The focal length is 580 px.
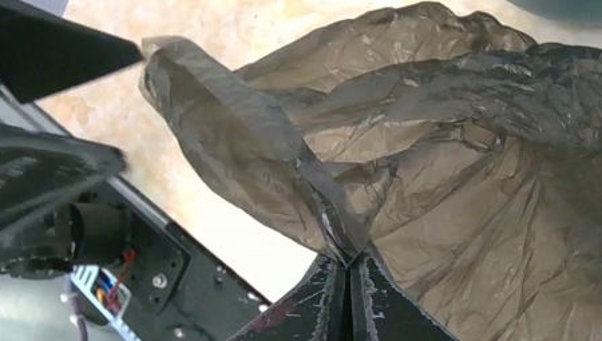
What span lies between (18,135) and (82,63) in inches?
3.75

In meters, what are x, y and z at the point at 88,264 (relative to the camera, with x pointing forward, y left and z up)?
(0.584, 0.202, -0.090)

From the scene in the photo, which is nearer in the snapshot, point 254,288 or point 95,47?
point 95,47

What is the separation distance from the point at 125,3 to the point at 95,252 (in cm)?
28.4

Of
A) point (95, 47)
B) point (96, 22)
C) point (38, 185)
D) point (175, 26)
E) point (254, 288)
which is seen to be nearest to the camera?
point (38, 185)

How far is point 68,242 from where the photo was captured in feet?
1.745

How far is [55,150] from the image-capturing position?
9.89 inches

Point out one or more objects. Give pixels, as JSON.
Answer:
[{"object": "bag", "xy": [547, 201]}]

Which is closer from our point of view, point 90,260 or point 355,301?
point 355,301

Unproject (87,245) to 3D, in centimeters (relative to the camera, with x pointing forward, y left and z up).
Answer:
(56.7, 19.8, -7.0)

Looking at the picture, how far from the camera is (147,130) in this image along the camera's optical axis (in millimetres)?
634

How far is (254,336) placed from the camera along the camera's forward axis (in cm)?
8.4

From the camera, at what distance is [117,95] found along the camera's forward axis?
0.667m

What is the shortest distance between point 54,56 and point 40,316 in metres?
0.467

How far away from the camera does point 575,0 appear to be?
0.308 metres

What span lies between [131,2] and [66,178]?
460mm

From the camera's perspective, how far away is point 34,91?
34.1cm

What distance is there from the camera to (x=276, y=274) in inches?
20.56
